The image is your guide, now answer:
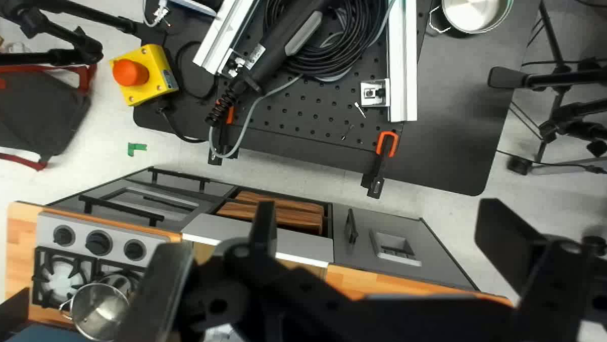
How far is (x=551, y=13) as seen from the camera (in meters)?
1.205

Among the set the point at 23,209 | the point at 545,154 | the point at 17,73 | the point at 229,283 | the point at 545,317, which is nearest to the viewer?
the point at 545,317

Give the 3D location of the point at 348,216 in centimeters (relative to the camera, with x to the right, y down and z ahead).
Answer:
(14.4, 14.6, 117.6)

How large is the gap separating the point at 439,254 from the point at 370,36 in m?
0.648

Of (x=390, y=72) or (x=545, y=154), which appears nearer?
(x=390, y=72)

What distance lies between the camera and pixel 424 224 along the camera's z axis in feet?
4.220

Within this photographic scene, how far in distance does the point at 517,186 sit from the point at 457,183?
0.832 meters

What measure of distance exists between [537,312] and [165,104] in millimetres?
658

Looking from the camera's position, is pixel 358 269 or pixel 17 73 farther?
pixel 17 73

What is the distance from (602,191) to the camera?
128.3 centimetres

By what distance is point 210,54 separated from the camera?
0.620m

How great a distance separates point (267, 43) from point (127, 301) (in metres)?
0.635

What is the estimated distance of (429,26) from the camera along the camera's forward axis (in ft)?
1.972

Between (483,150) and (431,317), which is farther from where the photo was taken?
(483,150)

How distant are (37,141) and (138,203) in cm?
69.3

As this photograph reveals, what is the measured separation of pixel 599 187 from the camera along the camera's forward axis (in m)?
1.282

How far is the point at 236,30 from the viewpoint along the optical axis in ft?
1.978

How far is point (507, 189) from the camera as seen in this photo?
1314 mm

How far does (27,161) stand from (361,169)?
1501 millimetres

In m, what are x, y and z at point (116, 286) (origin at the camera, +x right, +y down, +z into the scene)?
(-0.418, 0.259, 0.839)

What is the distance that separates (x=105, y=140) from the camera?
1516mm

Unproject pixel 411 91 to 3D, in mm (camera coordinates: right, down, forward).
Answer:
(175, -128, 595)

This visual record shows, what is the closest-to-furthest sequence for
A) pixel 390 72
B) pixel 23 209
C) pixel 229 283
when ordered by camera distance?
pixel 229 283
pixel 390 72
pixel 23 209
